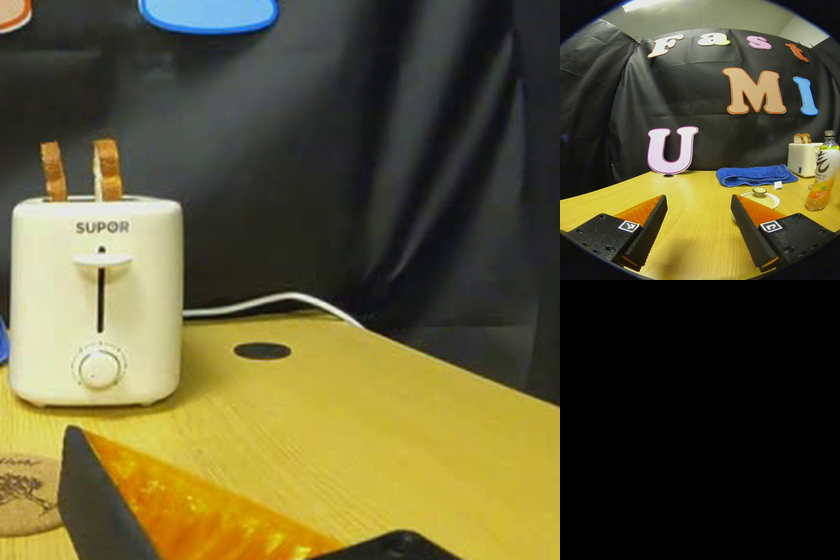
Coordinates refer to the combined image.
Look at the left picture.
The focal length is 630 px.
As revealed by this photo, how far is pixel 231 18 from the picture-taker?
0.763 m

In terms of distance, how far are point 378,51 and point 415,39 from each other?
3.78 inches

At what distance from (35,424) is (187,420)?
112mm

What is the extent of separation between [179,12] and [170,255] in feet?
1.476

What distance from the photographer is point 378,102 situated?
92.4 cm

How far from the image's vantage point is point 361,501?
1.149 feet

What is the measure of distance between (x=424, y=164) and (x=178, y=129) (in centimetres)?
40.2

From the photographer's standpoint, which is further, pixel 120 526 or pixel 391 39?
pixel 391 39

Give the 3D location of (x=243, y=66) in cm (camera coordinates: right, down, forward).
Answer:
(-3.3, -31.1, 78.8)

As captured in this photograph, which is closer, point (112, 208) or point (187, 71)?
point (112, 208)

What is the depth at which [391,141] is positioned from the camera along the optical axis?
939 mm

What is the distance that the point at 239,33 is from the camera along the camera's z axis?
2.557 feet

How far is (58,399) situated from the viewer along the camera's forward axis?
0.435 m

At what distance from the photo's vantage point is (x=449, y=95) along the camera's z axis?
0.961m

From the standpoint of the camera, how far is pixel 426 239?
88.5 centimetres

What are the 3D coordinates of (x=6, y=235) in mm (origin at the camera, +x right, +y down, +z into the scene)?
(-322, -58, 679)

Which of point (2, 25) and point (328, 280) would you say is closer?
point (2, 25)
